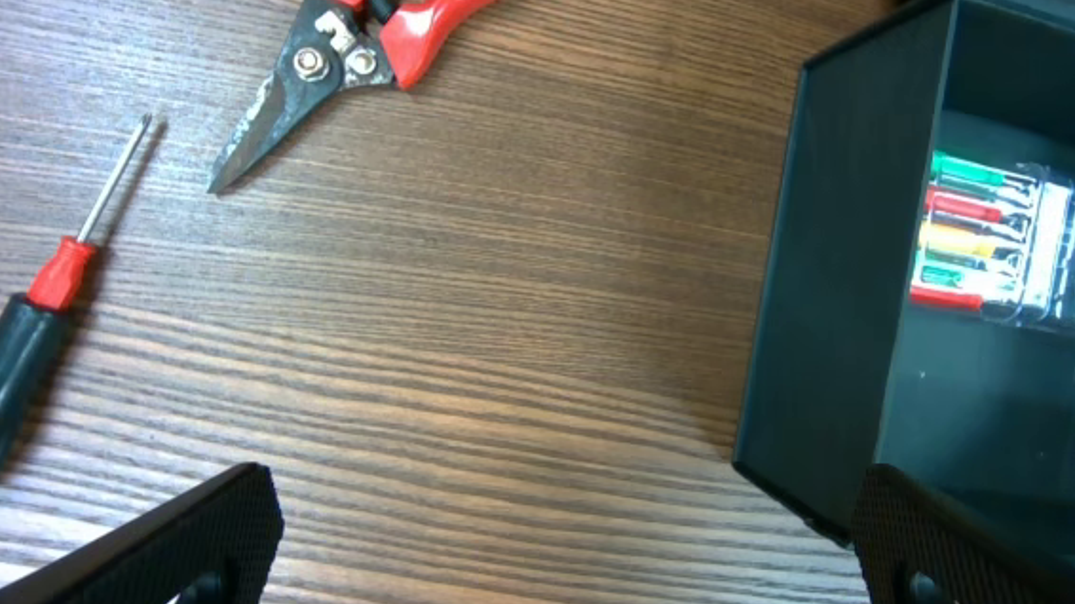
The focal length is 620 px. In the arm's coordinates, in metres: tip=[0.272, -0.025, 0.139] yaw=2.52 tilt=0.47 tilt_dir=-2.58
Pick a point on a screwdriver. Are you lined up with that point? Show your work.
Screwdriver: at (23, 348)
Where the gripper would land: (495, 350)
Offset right in the picture ≈ -0.158 m
Offset up in the picture ≈ 0.005 m
Picture right, in the arm's axes = (cos(yaw), sin(yaw)) = (cos(2.52), sin(2.52)) = (-0.813, 0.582)
Picture up, in the arm's axes = (-sin(yaw), cos(yaw)) = (-0.582, -0.813)
Move = offset right × picture right + offset up × picture up = -0.158 × (-0.813, 0.582) + 0.005 × (-0.582, -0.813) = (0.126, -0.096) m
Target = tip + move = (0.272, -0.025) + (0.126, -0.096) = (0.398, -0.121) m
Distance to move = √(0.126² + (-0.096)²) = 0.158 m
Lined up (within 0.02 m)? 0.158 ≥ 0.02, so no
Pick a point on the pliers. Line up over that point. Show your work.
Pliers: at (335, 57)
Where the gripper would land: (495, 350)
Offset right in the picture ≈ -0.059 m
Offset up in the picture ≈ 0.108 m
Picture right, in the arm's axes = (cos(yaw), sin(yaw)) = (cos(2.52), sin(2.52)) = (-0.813, 0.582)
Picture up, in the arm's axes = (-sin(yaw), cos(yaw)) = (-0.582, -0.813)
Move = offset right × picture right + offset up × picture up = -0.059 × (-0.813, 0.582) + 0.108 × (-0.582, -0.813) = (-0.015, -0.122) m
Target = tip + move = (0.272, -0.025) + (-0.015, -0.122) = (0.257, -0.147) m
Distance to move = √((-0.015)² + (-0.122)²) = 0.123 m
Lined up to begin with (within 0.02 m)? 0.123 ≥ 0.02, so no
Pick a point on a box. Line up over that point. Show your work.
Box: at (1015, 75)
Where the gripper would land: (495, 350)
Offset right in the picture ≈ 0.196 m
Offset up in the picture ≈ 0.110 m
Picture right, in the arm's axes = (cos(yaw), sin(yaw)) = (cos(2.52), sin(2.52)) = (-0.813, 0.582)
Picture up, in the arm's axes = (-sin(yaw), cos(yaw)) = (-0.582, -0.813)
Move = offset right × picture right + offset up × picture up = 0.196 × (-0.813, 0.582) + 0.110 × (-0.582, -0.813) = (-0.223, 0.025) m
Target = tip + move = (0.272, -0.025) + (-0.223, 0.025) = (0.049, 0.000) m
Distance to move = √((-0.223)² + 0.025²) = 0.224 m
Lined up to begin with (within 0.02 m)? 0.224 ≥ 0.02, so no
